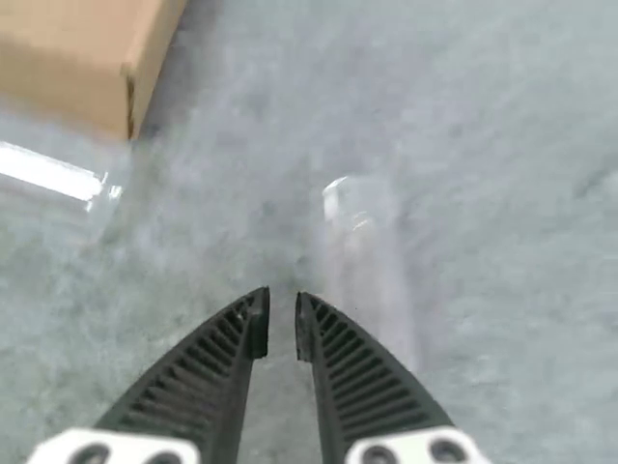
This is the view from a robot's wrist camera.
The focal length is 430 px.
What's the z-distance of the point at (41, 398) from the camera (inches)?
I'd say 6.2 in.
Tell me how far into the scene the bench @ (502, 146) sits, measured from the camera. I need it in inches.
Its depth is about 10.4 in.
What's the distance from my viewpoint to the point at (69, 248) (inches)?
That's 6.8 in.
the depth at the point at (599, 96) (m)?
About 0.308 m from the camera.
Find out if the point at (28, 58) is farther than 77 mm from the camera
Yes
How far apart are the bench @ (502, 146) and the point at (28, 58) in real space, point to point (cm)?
They're about 24.1 cm apart.
